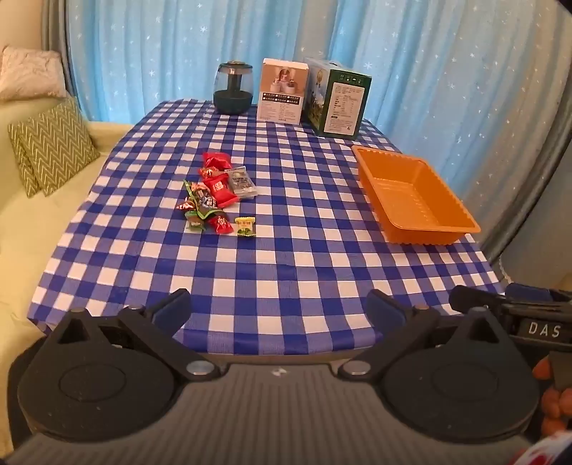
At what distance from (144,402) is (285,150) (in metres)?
0.64

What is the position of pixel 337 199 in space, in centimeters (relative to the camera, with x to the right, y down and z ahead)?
(11.6, -5.2, 51.9)

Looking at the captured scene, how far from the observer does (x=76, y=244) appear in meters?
0.34

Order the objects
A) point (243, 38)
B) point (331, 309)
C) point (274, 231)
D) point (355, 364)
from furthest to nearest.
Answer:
point (243, 38)
point (274, 231)
point (331, 309)
point (355, 364)

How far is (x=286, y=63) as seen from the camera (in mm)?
686

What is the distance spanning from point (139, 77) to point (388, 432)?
56.07 inches

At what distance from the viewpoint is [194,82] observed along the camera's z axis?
1.02 metres

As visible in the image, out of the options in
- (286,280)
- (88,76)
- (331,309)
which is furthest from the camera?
(88,76)

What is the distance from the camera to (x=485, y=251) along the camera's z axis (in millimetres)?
1185

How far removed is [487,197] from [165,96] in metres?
1.68

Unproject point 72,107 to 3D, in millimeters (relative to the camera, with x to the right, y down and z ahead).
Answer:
(-1040, -594, 938)

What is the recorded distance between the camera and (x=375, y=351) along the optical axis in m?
0.07

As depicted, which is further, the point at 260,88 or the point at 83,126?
the point at 83,126

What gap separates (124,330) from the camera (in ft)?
0.24

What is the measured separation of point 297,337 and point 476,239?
1.39 meters

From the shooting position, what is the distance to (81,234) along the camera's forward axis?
0.35m

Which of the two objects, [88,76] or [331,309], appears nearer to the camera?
[331,309]

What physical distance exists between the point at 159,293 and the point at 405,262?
381 millimetres

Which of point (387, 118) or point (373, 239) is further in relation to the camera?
point (387, 118)

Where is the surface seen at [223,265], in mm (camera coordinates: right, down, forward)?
(-77, 55, 362)

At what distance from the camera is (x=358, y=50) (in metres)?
0.81

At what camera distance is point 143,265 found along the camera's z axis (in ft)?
1.11

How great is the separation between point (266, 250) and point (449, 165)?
107.7 cm
